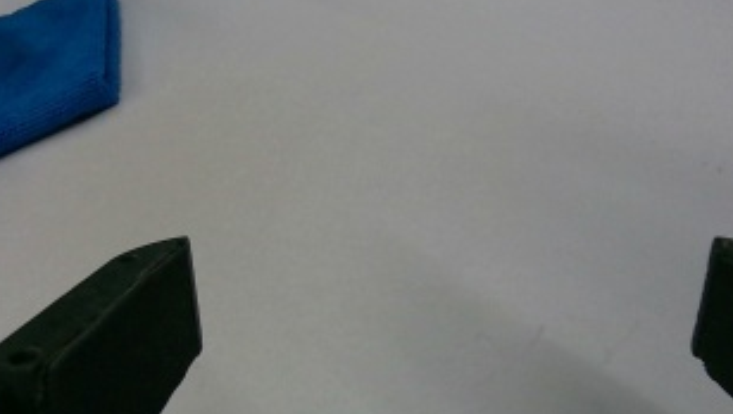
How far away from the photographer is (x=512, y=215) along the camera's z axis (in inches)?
6.59

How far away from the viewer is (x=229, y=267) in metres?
0.186

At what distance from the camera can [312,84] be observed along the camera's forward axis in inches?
9.57

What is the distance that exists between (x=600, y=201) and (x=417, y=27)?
0.133m

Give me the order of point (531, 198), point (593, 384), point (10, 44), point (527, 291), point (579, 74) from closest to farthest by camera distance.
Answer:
point (593, 384), point (527, 291), point (531, 198), point (579, 74), point (10, 44)

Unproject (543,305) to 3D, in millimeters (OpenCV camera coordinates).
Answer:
(51, 28, 145)

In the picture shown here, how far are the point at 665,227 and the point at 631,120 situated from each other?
0.155 feet

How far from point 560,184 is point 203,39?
222mm

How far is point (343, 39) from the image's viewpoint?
26.1cm

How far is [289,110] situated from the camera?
0.236 metres

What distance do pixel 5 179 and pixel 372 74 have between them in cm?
18.6

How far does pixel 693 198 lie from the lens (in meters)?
0.153

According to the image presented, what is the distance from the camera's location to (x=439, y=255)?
0.542 ft

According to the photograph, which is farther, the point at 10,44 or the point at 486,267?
the point at 10,44

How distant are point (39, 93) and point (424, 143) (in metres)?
0.209

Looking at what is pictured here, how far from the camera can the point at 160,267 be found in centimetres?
8.1

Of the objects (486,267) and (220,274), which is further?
(220,274)

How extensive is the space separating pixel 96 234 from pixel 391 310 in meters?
0.134

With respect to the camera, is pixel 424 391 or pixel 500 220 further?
pixel 500 220

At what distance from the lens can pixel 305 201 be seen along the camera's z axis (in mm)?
197

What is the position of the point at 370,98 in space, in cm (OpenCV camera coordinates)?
(0.2, -4.7, 22.5)

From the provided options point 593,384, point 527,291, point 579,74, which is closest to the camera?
point 593,384

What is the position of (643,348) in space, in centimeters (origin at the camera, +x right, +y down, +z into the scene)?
(7.3, 3.7, 13.0)
